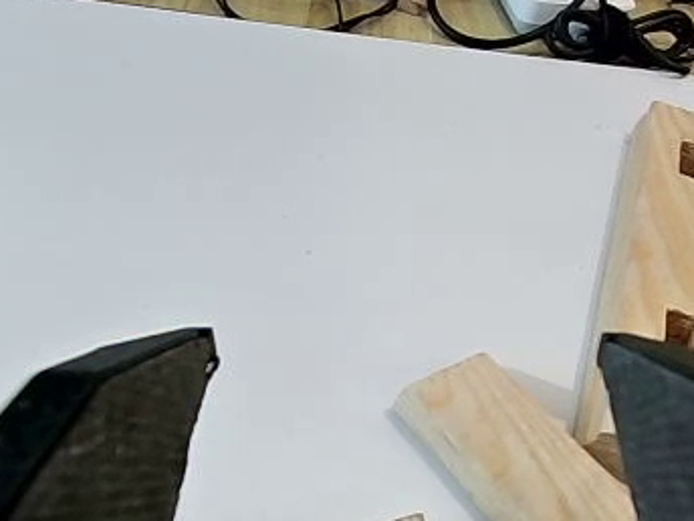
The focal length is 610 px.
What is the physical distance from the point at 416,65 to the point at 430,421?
0.907 feet

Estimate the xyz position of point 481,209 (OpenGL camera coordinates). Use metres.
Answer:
(0.068, 0.026, -0.309)

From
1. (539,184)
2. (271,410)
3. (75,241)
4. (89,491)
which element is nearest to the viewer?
(89,491)

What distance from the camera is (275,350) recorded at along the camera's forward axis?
0.781 ft

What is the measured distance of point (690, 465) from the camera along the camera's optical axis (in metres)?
0.07

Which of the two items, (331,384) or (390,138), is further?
(390,138)

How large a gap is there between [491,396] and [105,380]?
15.2cm

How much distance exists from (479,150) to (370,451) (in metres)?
0.20

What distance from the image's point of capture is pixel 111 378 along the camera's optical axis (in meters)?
0.07

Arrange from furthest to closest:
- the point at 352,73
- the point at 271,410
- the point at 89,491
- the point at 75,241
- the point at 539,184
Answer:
1. the point at 352,73
2. the point at 539,184
3. the point at 75,241
4. the point at 271,410
5. the point at 89,491

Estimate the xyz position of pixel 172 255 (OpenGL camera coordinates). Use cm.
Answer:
(-7.3, 0.1, -27.2)

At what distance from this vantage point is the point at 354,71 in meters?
0.40

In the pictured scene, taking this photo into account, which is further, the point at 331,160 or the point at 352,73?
the point at 352,73

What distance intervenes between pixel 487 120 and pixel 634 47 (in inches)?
5.89

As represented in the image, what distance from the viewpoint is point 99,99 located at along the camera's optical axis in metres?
0.35

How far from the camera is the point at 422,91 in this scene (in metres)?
0.39

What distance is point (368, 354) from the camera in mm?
239

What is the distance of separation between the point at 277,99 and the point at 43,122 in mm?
118

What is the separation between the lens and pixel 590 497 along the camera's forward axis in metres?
0.17

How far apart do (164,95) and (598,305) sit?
0.25m

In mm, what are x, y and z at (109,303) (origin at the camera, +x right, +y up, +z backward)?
(-92, -18, -250)

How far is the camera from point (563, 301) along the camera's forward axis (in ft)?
0.87

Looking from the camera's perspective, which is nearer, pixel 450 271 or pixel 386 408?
pixel 386 408
